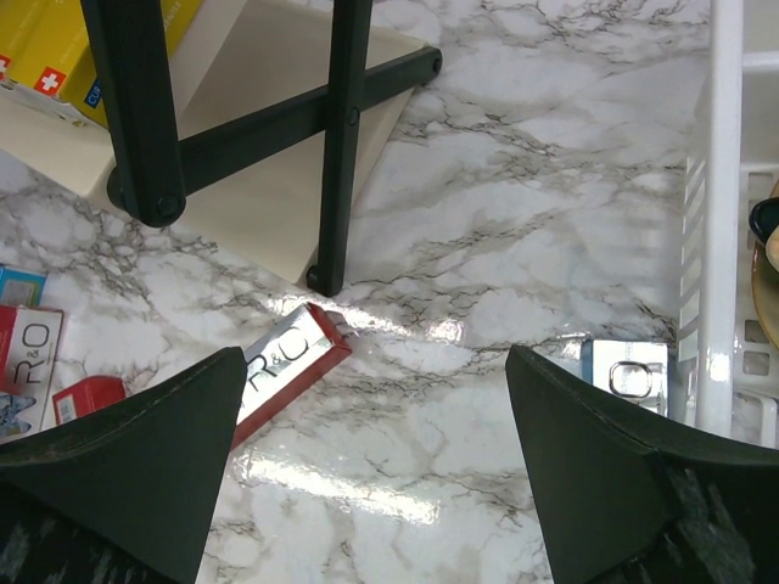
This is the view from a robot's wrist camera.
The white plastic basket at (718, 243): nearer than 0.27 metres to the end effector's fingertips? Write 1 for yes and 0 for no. 1
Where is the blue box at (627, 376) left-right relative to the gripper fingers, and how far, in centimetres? 16.2 to the right
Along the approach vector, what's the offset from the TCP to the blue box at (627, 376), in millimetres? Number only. 79
